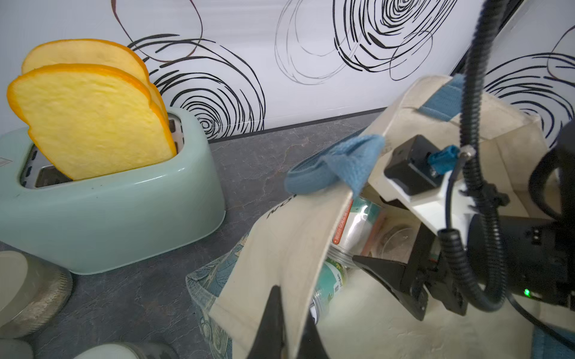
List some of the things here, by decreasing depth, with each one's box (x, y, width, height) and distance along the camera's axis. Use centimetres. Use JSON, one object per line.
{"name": "clear plastic container", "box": [327, 197, 55, 71], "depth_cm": 27.1}
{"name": "mint green toaster", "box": [0, 108, 225, 167], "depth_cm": 22.0}
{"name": "yellow bread slice", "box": [22, 39, 146, 83], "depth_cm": 18.9}
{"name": "yellow bread slice", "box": [7, 64, 169, 116], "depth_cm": 18.6}

